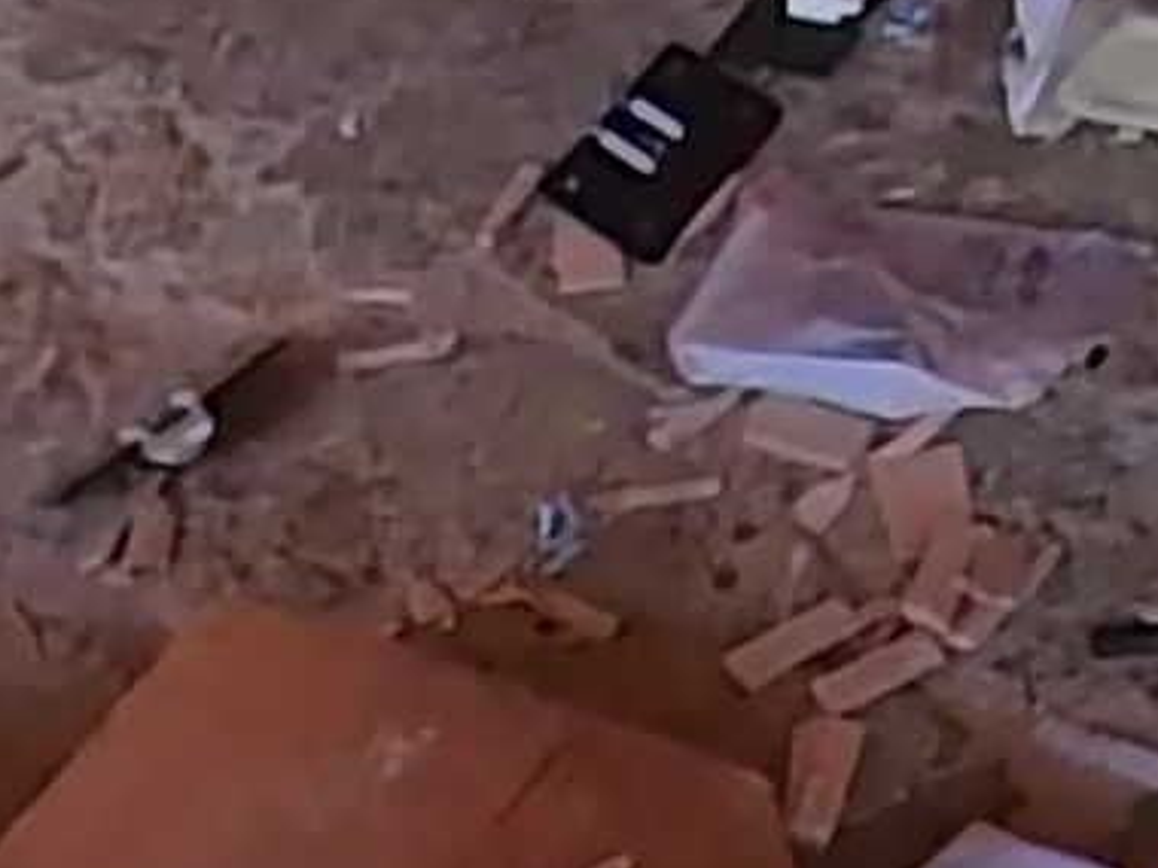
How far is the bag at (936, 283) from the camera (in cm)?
69.2
